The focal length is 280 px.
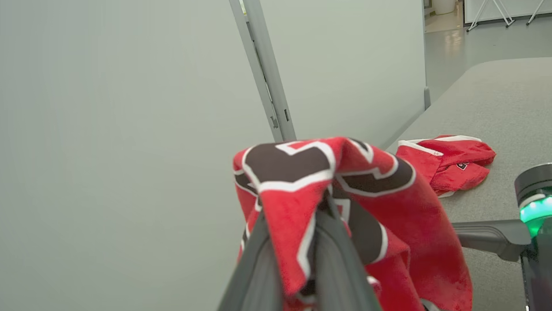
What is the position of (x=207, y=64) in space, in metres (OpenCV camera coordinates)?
(-0.149, -0.202, 0.628)

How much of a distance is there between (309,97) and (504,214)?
57.8 centimetres

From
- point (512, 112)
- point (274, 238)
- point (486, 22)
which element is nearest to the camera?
point (274, 238)

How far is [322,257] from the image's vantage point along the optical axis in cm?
7.3

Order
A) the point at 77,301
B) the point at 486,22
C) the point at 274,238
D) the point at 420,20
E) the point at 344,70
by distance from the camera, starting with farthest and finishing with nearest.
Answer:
the point at 486,22
the point at 420,20
the point at 344,70
the point at 77,301
the point at 274,238

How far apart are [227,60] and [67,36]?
0.997 feet

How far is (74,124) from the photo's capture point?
0.479 metres

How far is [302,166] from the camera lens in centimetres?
8.9

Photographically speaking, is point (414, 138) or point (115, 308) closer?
point (115, 308)

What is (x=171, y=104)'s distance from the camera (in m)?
0.586

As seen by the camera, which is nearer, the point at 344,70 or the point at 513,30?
the point at 344,70

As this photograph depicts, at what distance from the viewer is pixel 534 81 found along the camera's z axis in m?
0.834

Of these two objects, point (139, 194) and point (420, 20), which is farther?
point (420, 20)

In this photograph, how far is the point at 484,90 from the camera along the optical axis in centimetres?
87.7

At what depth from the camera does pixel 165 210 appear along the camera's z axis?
608 mm

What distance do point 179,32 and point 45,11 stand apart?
0.219 m

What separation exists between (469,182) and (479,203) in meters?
0.042

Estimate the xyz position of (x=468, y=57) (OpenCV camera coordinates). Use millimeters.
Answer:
(1936, -992, 2689)

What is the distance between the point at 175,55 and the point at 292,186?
57.7 cm

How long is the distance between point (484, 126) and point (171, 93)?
0.754m

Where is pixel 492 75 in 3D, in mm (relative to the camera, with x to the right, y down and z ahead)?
(802, -296, 978)

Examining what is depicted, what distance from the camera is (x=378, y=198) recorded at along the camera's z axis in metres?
0.128

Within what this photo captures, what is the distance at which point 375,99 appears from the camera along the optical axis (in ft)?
3.660
